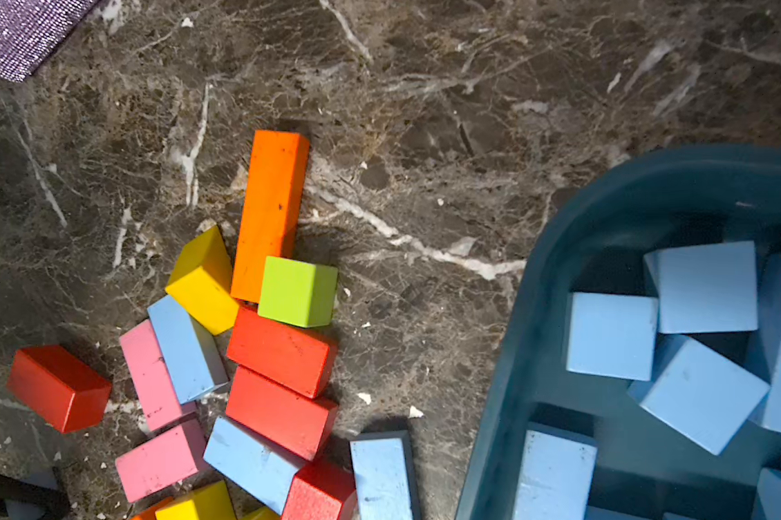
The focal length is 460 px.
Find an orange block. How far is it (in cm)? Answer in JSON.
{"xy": [278, 163], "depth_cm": 25.4}
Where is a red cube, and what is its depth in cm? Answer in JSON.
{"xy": [319, 505], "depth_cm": 23.2}
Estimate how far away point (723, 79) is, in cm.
19.4
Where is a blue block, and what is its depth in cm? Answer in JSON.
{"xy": [559, 456], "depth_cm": 20.3}
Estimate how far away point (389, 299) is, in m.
0.247
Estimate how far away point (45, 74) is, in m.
0.337
